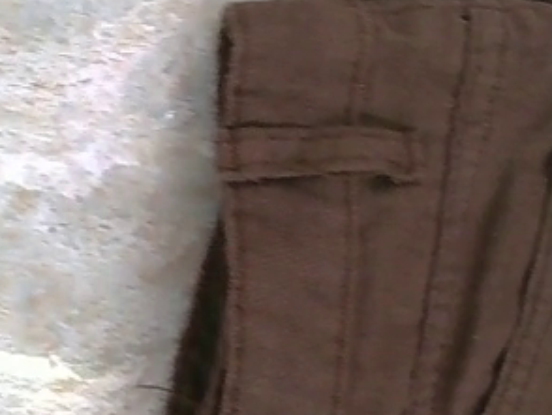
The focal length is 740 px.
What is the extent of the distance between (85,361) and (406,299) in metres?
0.087

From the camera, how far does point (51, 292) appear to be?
0.621 ft

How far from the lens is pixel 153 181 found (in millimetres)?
196

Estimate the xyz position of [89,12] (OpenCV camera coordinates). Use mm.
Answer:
(-46, -47, 184)

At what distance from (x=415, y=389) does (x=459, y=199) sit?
4.9 centimetres

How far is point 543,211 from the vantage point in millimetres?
192

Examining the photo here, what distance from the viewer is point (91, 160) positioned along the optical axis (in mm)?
189

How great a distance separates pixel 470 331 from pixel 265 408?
0.057 meters

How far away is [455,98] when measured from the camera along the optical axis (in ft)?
0.609

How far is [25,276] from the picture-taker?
0.186 metres

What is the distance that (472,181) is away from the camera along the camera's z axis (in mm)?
188

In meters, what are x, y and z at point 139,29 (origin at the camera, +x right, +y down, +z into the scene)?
(-0.034, -0.045, 0.189)

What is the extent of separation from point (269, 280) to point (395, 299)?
0.034 metres

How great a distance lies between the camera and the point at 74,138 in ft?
0.612

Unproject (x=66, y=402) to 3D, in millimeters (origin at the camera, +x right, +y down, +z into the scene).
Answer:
(-57, 53, 195)

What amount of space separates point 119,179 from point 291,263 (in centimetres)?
5.2

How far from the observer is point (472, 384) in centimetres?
18.6

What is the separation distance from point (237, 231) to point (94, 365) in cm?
6.0
